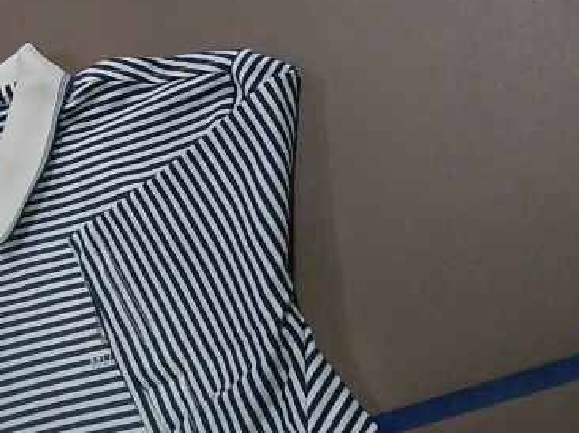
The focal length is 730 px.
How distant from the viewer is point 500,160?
34.1 centimetres

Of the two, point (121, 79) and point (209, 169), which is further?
point (121, 79)

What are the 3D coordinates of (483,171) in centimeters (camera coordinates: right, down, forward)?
(8.9, -2.1, 34.2)

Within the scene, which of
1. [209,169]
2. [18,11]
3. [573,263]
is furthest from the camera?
[18,11]

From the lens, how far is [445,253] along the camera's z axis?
0.34 m

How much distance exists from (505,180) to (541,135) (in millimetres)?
26

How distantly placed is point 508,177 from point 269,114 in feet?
0.40

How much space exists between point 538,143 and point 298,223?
0.12 meters

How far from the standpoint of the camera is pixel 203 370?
14.41 inches

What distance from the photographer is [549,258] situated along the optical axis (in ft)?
1.06

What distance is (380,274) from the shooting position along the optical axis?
0.35 metres

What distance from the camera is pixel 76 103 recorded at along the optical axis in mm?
426

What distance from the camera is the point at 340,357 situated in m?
0.35

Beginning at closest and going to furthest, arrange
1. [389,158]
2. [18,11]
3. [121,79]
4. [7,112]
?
1. [389,158]
2. [121,79]
3. [7,112]
4. [18,11]

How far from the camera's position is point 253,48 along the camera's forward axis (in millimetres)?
404

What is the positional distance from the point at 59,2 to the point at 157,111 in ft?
0.40

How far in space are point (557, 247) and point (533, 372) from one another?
2.14 inches

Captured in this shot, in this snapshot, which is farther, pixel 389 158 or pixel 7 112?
pixel 7 112

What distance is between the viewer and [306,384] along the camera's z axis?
0.34 m

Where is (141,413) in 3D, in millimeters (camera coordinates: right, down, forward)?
(-75, 100, 371)

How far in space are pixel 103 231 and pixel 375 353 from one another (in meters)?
0.17

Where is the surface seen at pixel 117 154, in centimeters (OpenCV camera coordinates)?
(-9.8, -3.6, 41.4)

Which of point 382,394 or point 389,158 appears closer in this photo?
point 382,394
